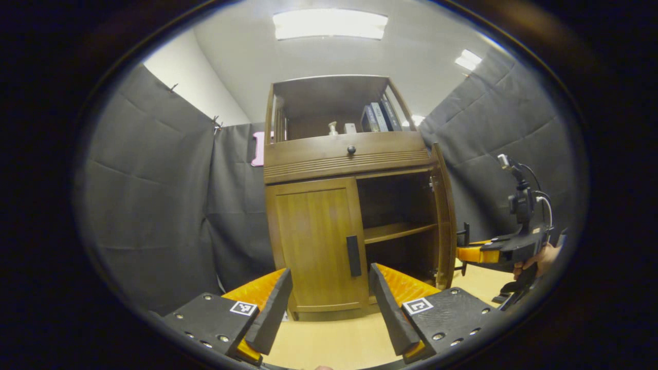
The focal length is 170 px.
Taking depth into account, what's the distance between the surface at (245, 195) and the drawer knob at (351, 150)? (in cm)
75.1 cm
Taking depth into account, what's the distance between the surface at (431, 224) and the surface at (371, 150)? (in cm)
36.8 cm
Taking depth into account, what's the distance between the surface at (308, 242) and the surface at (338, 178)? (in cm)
22.5 cm
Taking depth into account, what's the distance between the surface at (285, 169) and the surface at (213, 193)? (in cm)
74.6 cm
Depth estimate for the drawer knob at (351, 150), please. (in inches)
18.9 in
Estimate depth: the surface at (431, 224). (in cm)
49.7 cm
